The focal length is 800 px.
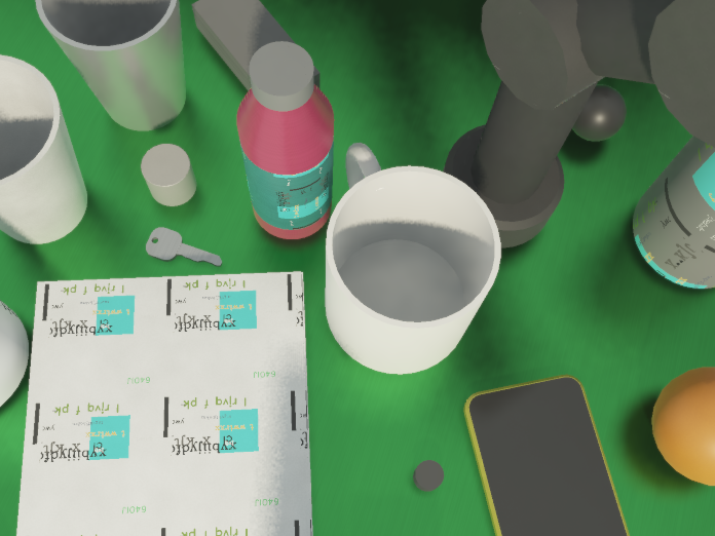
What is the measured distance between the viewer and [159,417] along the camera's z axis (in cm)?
44.1

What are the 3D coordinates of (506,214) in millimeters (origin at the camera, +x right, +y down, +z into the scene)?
(88, -32, 474)

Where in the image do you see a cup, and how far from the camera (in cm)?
[7, 141], 48.2 cm

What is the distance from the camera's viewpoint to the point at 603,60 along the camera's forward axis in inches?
12.51

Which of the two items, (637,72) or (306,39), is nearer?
(637,72)

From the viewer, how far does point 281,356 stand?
17.94 inches

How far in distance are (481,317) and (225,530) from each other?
192mm

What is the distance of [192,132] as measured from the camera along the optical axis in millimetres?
525

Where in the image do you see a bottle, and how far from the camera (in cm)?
[287,142], 39.9 cm

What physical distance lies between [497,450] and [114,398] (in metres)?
0.21

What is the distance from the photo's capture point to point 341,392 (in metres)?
0.47

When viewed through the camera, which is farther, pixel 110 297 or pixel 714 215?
pixel 110 297

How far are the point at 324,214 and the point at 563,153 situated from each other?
0.547 feet

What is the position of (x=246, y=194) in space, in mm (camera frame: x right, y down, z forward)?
(-71, -46, 511)

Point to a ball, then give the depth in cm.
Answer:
(601, 114), 50.4 cm

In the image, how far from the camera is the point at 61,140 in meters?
0.42

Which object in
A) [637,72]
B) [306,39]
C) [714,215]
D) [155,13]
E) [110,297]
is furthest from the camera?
[306,39]

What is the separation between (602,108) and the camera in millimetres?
504

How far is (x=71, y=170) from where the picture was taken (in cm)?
45.3

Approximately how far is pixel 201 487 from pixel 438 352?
0.15 meters

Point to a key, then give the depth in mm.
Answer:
[177, 247], 492 mm
